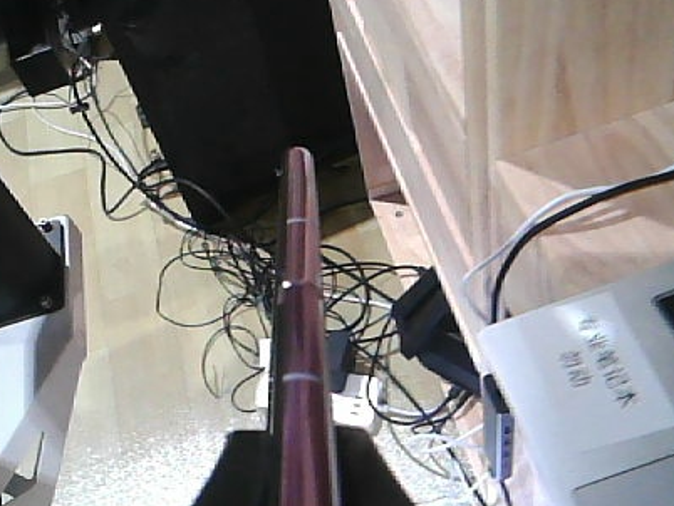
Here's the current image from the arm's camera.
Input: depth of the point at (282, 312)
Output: Roughly 14.0 centimeters from the viewpoint.
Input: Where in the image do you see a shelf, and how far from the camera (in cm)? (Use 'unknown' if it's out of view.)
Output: (599, 44), 47.5 centimeters
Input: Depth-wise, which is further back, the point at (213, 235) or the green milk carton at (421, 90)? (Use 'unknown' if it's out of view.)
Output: unknown
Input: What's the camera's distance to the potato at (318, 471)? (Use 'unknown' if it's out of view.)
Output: unknown
